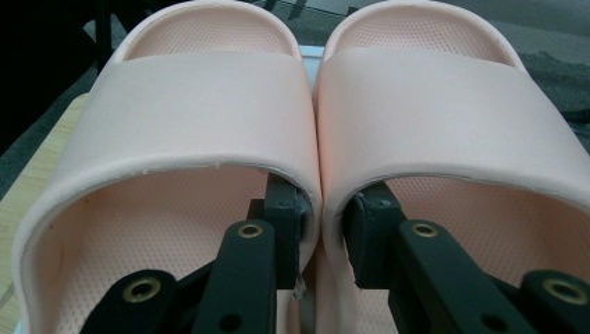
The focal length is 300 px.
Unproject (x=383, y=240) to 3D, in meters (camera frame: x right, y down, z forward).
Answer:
(0.022, 0.018, 0.074)

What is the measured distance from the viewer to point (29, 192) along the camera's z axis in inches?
13.99

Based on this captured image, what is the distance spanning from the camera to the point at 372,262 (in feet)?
0.249

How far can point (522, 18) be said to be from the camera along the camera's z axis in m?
1.529

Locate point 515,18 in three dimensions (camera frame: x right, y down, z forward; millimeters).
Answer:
(1128, -754, 1531)

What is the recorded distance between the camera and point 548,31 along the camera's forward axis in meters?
1.491

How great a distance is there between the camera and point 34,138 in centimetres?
117.6

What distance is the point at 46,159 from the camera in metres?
0.375

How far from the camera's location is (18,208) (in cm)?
34.7

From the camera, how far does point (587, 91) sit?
1346 mm

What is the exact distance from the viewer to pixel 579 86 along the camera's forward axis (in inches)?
53.42
